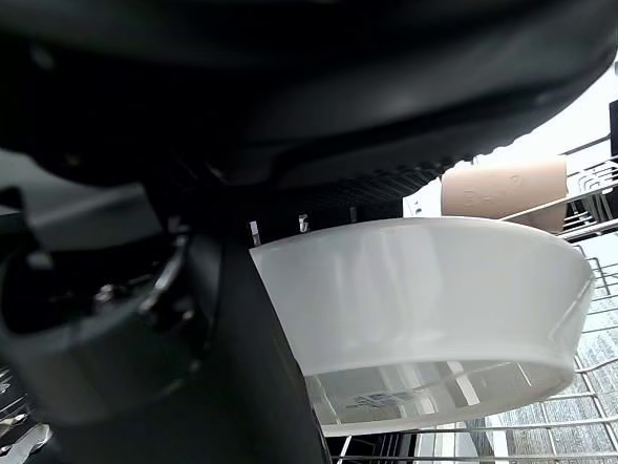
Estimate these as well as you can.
Need depth of the spot at (x=375, y=174) from the camera.
1) 4 in 2) 3 in 3) 2 in
2)
What's the depth of the spot at (x=456, y=328) in this frame?
1) 2 in 2) 4 in
2)
Guess how far the spot at (x=504, y=356) is from the lens.
1) 4 in 2) 2 in 3) 1 in
1)
